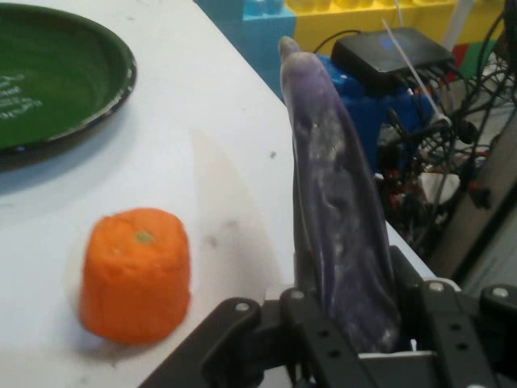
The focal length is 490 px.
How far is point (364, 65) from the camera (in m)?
0.933
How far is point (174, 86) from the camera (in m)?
0.445
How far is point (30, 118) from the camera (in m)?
0.370
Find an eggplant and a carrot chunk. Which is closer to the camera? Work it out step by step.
Eggplant: pixel (336, 210), depth ~ 17.0 cm
Carrot chunk: pixel (136, 275), depth ~ 22.9 cm
Depths: 17.0 < 22.9
Closer to the camera: eggplant
